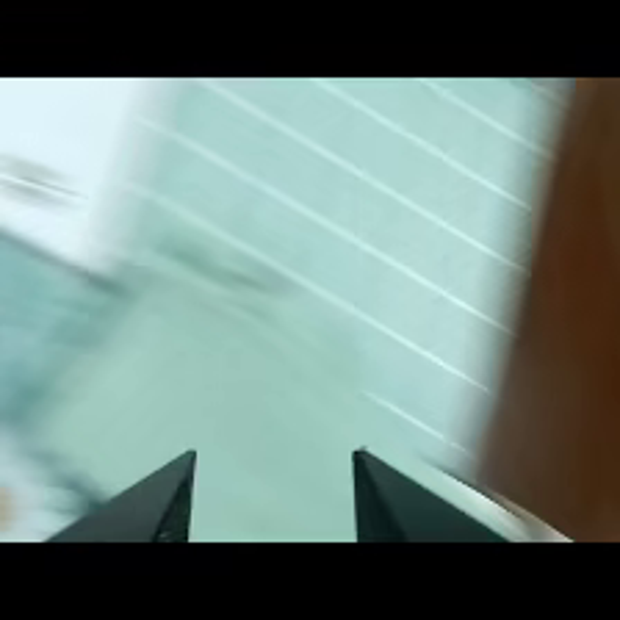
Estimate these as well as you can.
Tell me the distance between the point at (424,505) and the point at (220,314). [cm] Round it. Leave out the unit. 35
distance camera the point at (37,422)
[cm] Round it. Leave out the unit. 44
is the point at (278,463) closer than 30 cm to the camera
Reply YES or NO. NO
What's the depth of the point at (424,505) in this frame? [cm] Round it. Leave out the unit. 15
Could you estimate how far the point at (253,482) is from the camera? [cm] Round it. Leave out the unit. 47
